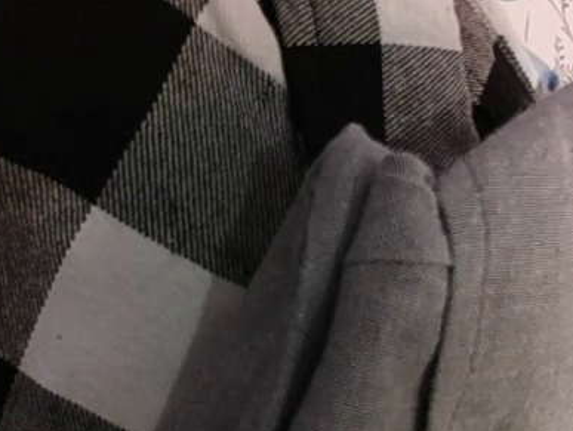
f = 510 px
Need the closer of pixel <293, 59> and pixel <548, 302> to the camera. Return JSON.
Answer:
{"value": "pixel <548, 302>"}
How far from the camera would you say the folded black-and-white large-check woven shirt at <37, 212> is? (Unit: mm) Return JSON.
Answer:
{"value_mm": 81}
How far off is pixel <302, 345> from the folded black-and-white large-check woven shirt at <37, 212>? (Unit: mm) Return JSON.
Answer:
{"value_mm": 51}
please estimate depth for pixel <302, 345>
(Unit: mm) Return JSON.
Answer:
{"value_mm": 70}
